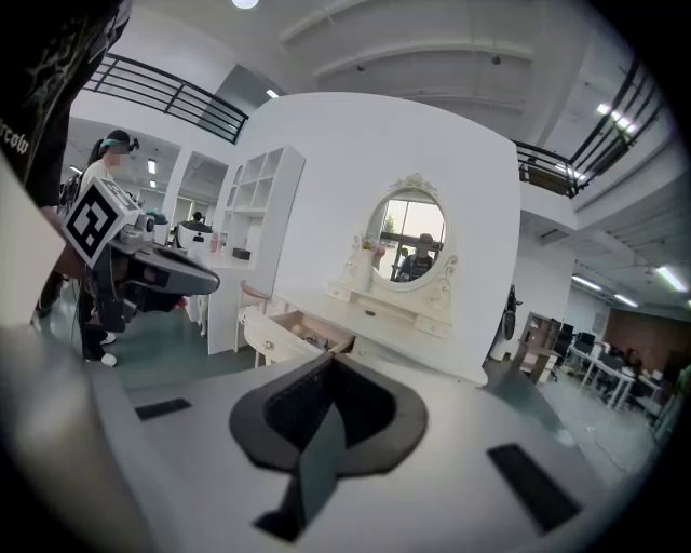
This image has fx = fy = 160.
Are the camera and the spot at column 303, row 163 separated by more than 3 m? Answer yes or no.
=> No.
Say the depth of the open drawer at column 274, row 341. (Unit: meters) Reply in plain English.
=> 0.51 m or so.
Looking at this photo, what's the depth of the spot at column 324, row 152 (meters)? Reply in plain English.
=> Somewhere near 1.25 m.
